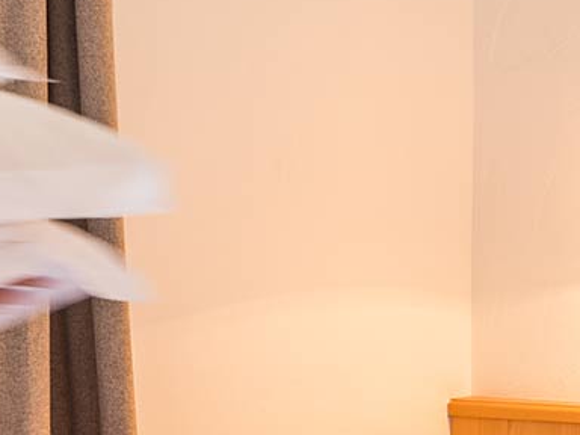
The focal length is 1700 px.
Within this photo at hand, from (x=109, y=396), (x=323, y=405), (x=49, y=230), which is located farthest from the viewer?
(x=323, y=405)

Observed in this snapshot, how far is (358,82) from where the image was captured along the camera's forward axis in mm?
3091

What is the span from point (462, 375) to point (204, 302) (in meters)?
0.60

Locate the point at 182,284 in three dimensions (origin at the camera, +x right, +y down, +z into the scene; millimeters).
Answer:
(-182, 113, 2853)

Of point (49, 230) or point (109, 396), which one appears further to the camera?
point (109, 396)

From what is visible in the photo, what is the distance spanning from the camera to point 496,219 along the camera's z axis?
10.5 feet

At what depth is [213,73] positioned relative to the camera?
2.89 metres

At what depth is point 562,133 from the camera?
3.12 metres

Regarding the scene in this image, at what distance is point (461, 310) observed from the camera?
3.23 m

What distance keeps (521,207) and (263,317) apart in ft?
1.80

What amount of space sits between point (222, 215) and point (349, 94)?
36cm

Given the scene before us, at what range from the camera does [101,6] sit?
2554 mm

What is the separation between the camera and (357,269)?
3.10 meters

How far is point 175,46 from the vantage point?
2.84 meters

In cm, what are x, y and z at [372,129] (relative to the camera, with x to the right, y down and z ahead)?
(15, -16, 311)

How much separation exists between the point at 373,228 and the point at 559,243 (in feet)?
1.10

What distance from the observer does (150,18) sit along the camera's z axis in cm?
281

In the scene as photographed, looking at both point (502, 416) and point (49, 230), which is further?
point (502, 416)

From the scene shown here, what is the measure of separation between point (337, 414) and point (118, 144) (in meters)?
1.89

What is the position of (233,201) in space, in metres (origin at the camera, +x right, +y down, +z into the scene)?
(-0.10, -0.03, 2.92)

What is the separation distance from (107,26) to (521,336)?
3.46ft

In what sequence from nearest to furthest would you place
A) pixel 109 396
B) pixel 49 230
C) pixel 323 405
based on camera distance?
pixel 49 230 → pixel 109 396 → pixel 323 405
